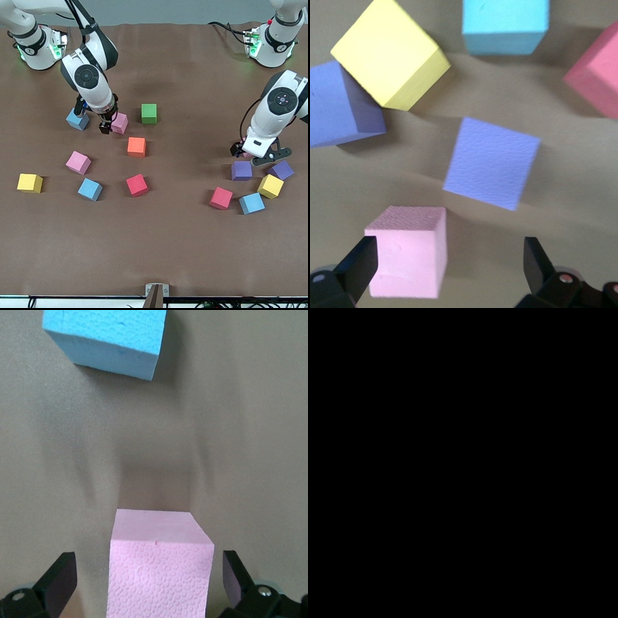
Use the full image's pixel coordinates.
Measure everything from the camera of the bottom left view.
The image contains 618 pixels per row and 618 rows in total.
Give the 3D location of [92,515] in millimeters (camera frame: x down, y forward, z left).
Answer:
(41, 199, 49)

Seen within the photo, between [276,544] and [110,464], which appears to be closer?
[110,464]

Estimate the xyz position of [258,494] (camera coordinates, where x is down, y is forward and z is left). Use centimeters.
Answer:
(2.7, 20.8, -8.9)

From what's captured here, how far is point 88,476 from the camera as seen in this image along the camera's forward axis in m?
0.195

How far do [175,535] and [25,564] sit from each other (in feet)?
0.428

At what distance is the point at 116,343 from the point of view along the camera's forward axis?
129mm

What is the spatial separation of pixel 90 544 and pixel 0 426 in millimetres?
113

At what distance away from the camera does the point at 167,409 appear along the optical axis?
0.632 ft

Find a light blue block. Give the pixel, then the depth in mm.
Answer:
(106,339), 128 mm

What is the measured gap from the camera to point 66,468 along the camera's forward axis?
0.193 m

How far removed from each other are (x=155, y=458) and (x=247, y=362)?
105 mm

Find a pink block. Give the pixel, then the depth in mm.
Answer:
(158, 567), 140 mm

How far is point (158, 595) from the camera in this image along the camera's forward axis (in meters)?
0.142

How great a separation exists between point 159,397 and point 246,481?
10.0 centimetres

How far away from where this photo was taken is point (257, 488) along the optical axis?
207 mm

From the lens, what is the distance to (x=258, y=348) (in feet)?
0.629

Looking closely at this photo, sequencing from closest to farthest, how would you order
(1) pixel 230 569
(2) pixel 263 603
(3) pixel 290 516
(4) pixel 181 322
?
(2) pixel 263 603 → (1) pixel 230 569 → (4) pixel 181 322 → (3) pixel 290 516

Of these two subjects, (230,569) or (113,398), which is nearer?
(230,569)

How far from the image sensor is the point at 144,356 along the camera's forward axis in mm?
139
